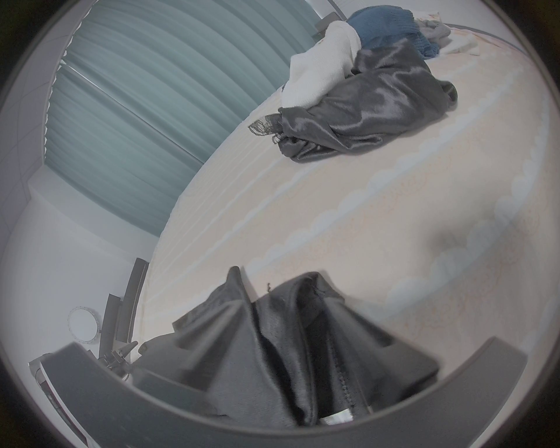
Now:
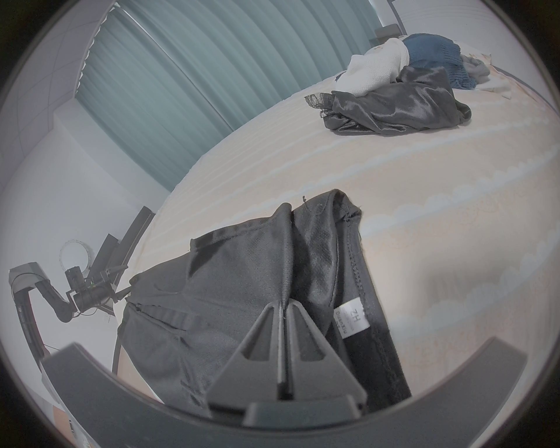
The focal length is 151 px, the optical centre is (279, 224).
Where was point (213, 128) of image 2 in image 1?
[183, 166]
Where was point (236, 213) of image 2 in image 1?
[211, 286]
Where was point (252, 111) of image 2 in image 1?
[217, 140]
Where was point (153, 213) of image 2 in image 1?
[147, 264]
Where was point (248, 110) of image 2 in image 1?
[213, 139]
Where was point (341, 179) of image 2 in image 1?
[312, 239]
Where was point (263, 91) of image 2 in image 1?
[222, 117]
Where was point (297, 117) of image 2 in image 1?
[255, 143]
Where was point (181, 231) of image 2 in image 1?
[170, 297]
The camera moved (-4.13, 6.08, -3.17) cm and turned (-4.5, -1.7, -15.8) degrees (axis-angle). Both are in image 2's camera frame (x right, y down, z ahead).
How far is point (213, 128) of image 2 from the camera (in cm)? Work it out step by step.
In image 1: (183, 166)
Lens distortion: too large to triangulate
Estimated depth ≈ 138.5 cm
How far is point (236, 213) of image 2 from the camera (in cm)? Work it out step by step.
In image 1: (211, 286)
Lens distortion: too large to triangulate
Estimated depth ≈ 23.5 cm
